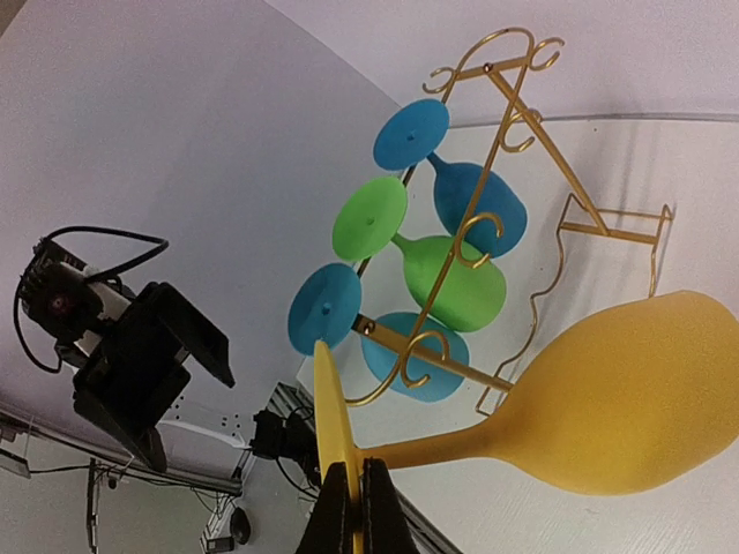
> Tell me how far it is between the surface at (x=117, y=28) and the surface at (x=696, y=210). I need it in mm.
1029 mm or so.
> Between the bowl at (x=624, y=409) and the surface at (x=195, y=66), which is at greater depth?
The surface at (x=195, y=66).
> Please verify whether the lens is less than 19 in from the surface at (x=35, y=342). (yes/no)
No.
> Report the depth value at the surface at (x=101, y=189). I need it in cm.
The surface at (x=101, y=189) sits about 65 cm away.
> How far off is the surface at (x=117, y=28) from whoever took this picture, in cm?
About 58 cm.
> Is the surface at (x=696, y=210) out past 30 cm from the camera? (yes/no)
Yes.
